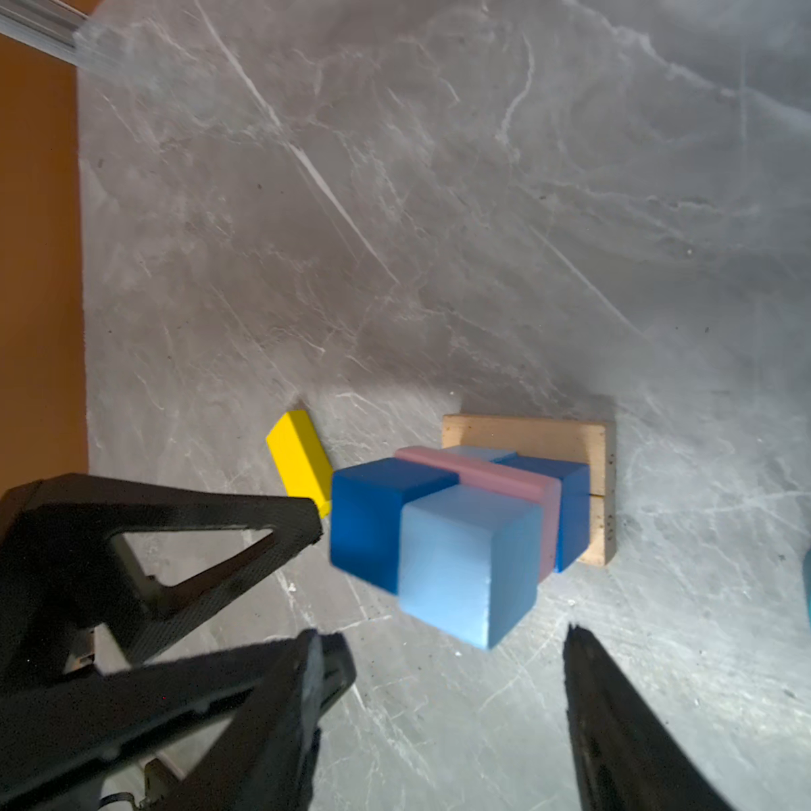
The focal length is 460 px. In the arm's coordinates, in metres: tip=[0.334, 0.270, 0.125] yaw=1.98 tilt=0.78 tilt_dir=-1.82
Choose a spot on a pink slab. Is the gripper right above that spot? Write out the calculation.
Pink slab: pixel (492, 477)
Going straight down, the gripper lands at: (503, 603)
Error right in the image ≈ -0.018 m
Error up in the image ≈ 0.024 m
Image right, in the arm's axes = (cos(yaw), sin(yaw)) = (cos(1.98), sin(1.98)) = (-0.398, 0.917)
Image up, in the arm's axes = (-sin(yaw), cos(yaw)) = (-0.917, -0.398)
Move = error right * image right + error up * image up = -0.018 * (-0.398, 0.917) + 0.024 * (-0.917, -0.398) = (-0.015, -0.026) m
New position = tip + move = (0.334, 0.270) + (-0.015, -0.026) = (0.319, 0.244) m
Length of the move = sqrt((-0.015)^2 + (-0.026)^2) = 0.030 m
Lined up (within 0.02 m)? 0.030 >= 0.02, so no
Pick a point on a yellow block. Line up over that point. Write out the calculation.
Yellow block: pixel (299, 454)
Going straight down, the gripper lands at: (503, 603)
Error right in the image ≈ -0.179 m
Error up in the image ≈ 0.011 m
Image right, in the arm's axes = (cos(yaw), sin(yaw)) = (cos(1.98), sin(1.98)) = (-0.398, 0.917)
Image up, in the arm's axes = (-sin(yaw), cos(yaw)) = (-0.917, -0.398)
Move = error right * image right + error up * image up = -0.179 * (-0.398, 0.917) + 0.011 * (-0.917, -0.398) = (0.061, -0.169) m
New position = tip + move = (0.334, 0.270) + (0.061, -0.169) = (0.395, 0.101) m
Length of the move = sqrt(0.061^2 + (-0.169)^2) = 0.180 m
Lined up before moving (within 0.02 m)? 0.180 >= 0.02, so no
